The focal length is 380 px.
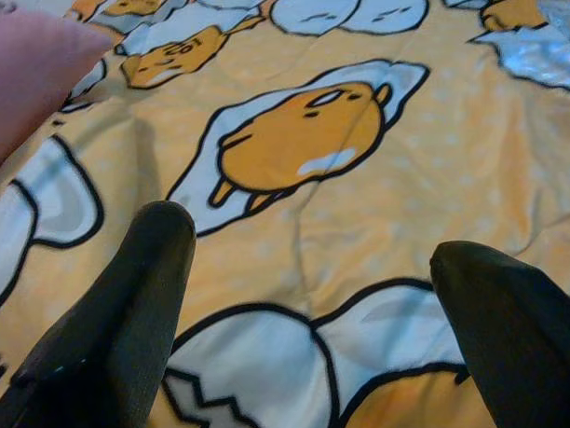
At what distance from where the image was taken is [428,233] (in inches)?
9.64

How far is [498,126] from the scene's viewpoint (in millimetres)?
292

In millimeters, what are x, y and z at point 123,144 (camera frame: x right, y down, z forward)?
(-128, -54, 303)

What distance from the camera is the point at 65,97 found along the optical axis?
36.9 centimetres

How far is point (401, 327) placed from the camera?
8.54 inches

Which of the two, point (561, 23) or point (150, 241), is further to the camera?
point (561, 23)

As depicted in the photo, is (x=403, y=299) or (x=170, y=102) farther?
(x=170, y=102)

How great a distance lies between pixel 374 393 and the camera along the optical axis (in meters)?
0.209

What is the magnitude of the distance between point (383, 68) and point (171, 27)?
12.35 inches

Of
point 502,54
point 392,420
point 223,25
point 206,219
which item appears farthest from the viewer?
point 223,25

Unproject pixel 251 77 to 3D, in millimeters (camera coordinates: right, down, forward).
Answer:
(-34, -140, 397)

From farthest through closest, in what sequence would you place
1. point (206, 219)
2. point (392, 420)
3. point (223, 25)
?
point (223, 25)
point (206, 219)
point (392, 420)

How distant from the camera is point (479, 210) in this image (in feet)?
0.823

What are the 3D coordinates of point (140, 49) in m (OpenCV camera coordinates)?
(-0.186, -0.210, 0.491)

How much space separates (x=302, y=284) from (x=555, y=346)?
180mm

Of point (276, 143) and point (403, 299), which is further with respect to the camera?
point (276, 143)

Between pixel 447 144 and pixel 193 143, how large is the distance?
0.683ft

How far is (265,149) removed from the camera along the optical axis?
0.314 m

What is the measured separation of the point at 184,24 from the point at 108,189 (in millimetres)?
346

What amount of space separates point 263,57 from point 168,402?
0.351 meters

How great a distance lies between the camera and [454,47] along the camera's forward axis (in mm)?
365

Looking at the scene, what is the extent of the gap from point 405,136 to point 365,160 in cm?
4.1

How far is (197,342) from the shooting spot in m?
0.216
